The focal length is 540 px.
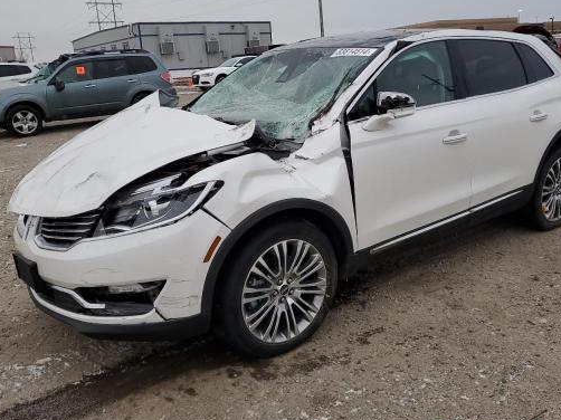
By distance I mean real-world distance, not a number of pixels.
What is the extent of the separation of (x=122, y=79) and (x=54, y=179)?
10.7m

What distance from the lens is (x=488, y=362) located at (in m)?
2.90

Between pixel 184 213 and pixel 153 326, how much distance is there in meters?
0.57

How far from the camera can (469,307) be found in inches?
139

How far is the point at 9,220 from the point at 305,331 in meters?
4.12

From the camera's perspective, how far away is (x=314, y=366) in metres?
2.96

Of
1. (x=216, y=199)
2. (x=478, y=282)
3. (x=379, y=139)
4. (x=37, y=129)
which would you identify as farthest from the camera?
(x=37, y=129)

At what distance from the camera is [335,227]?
3.11 meters

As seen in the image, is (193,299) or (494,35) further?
(494,35)

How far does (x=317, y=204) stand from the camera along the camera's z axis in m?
2.97

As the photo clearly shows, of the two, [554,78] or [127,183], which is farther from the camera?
[554,78]

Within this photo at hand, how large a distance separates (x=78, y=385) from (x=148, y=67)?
37.8 feet

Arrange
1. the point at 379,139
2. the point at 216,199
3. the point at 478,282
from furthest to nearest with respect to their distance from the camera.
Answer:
the point at 478,282
the point at 379,139
the point at 216,199

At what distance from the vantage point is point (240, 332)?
9.27 feet

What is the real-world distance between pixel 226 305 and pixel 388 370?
0.94 metres

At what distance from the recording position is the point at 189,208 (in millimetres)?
2608

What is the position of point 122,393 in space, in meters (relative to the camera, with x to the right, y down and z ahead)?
(-0.82, 0.96, 2.85)

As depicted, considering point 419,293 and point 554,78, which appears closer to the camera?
point 419,293

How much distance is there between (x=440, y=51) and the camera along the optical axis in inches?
150

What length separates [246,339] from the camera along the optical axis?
2.86 metres

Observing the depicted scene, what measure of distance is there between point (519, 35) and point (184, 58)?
34176 mm

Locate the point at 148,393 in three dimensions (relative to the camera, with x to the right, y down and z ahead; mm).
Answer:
(-685, 952, 2834)

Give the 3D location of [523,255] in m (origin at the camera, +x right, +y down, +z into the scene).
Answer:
(1.96, 0.36, 4.30)
